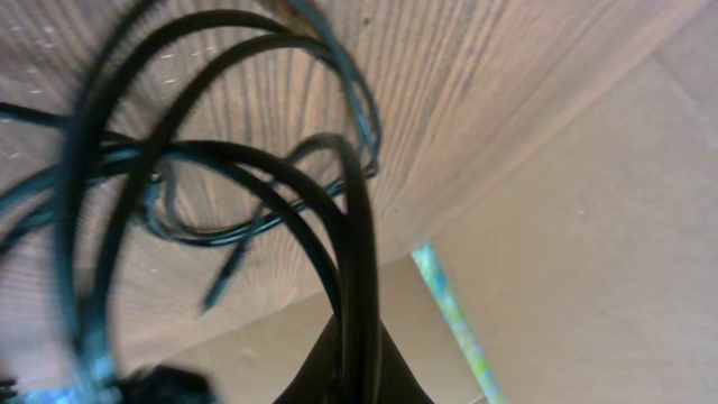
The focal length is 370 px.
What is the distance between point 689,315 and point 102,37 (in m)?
0.599

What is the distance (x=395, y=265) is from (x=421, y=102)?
2.641 ft

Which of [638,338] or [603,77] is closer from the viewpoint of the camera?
[603,77]

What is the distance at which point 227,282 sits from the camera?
1.495 feet

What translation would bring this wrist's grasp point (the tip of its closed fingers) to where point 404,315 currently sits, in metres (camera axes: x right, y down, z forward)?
(0.118, 0.267, 0.870)

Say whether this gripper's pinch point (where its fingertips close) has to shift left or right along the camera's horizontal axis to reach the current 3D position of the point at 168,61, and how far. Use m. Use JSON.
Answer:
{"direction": "left", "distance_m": 0.071}

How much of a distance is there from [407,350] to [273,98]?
0.881m

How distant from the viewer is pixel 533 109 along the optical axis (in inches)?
14.39

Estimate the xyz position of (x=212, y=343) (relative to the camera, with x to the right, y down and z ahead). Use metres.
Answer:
(-0.347, 0.332, 0.852)

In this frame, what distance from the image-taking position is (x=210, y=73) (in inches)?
5.68

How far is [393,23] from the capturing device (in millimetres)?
170

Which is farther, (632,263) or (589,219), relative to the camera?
(589,219)

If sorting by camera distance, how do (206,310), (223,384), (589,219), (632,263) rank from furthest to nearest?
1. (223,384)
2. (206,310)
3. (589,219)
4. (632,263)

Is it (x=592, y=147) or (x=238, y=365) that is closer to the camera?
(x=592, y=147)

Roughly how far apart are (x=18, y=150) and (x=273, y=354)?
0.824m

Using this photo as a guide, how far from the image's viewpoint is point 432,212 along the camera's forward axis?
616 mm

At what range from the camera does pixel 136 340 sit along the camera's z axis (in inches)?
20.78

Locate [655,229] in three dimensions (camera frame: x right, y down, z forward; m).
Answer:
(0.352, 0.032, 0.430)

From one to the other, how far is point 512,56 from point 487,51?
0.103 ft

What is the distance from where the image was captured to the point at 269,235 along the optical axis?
1.204 ft

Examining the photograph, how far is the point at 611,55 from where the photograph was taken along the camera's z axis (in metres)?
0.323

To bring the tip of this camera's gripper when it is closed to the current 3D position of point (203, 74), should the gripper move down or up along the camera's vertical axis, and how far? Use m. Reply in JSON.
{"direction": "up", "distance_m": 0.084}

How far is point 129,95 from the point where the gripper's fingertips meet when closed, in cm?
12.7

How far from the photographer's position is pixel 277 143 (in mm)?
220

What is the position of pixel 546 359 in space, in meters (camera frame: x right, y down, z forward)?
(0.360, 0.303, 0.697)

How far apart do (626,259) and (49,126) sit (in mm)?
589

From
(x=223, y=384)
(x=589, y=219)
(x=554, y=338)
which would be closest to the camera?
(x=589, y=219)
